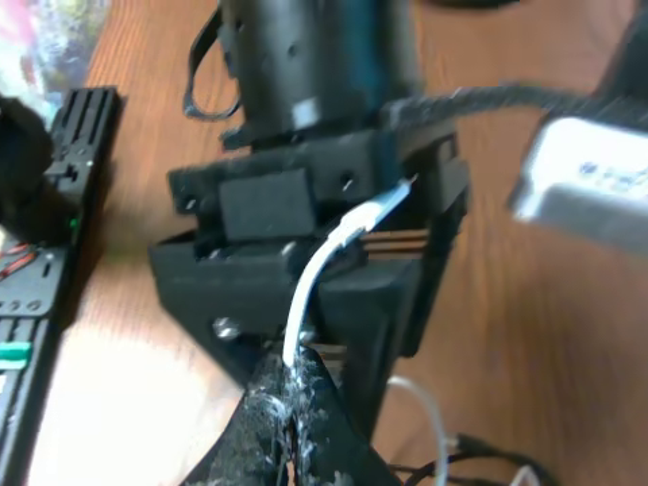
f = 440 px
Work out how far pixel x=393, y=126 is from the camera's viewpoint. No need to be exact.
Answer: The camera is 12 centimeters from pixel x=393, y=126.
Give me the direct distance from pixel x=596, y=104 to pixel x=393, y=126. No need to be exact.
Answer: I get 4 centimeters.
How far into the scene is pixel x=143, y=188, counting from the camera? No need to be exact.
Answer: Close to 47 centimeters.
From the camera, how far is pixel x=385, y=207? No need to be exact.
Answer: It's roughly 10 centimeters from the lens.
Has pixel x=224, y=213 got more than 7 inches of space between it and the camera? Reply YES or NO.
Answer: NO.
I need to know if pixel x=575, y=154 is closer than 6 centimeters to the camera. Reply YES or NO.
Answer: NO.
